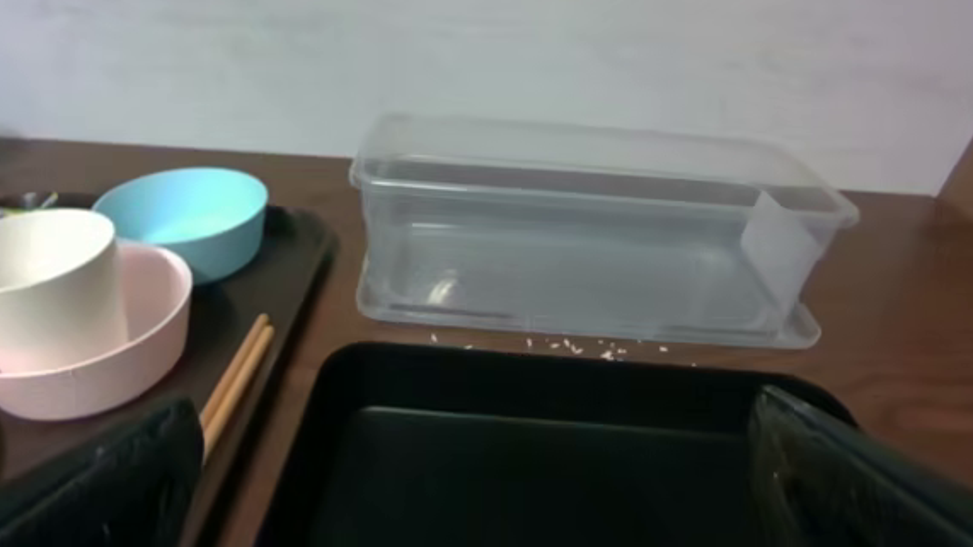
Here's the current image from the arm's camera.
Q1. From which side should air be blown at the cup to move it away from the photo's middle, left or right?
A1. right

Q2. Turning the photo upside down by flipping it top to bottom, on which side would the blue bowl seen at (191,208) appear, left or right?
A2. left

